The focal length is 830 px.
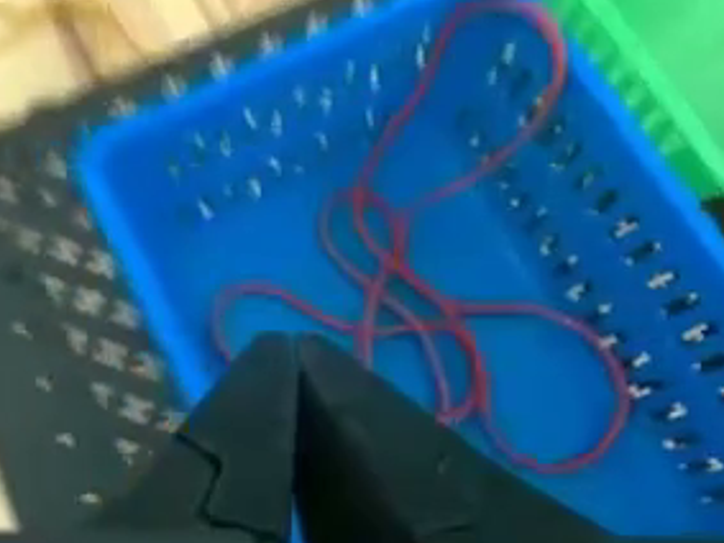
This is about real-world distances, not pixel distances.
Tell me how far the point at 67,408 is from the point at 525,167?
134mm

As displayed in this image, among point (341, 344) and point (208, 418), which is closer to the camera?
point (208, 418)

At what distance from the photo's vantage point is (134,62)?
387 millimetres

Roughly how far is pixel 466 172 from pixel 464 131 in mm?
11

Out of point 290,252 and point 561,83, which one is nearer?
point 561,83

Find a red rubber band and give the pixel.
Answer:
[400, 270]

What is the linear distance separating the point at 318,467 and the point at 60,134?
176 mm

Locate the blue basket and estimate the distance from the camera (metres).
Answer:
(692, 426), 0.214 metres

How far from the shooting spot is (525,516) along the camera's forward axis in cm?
6.5

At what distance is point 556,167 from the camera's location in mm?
213

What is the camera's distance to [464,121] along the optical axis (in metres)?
0.234

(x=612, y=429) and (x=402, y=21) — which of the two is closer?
(x=402, y=21)

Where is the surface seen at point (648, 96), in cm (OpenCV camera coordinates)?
(6.4, -4.0, 19.9)

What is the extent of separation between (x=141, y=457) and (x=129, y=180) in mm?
73

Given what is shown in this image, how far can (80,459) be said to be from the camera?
0.674ft

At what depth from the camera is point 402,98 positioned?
0.224 metres

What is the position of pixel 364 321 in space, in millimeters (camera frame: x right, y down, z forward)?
(0, 13, 220)

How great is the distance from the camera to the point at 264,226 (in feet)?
0.741

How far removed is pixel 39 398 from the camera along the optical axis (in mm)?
208
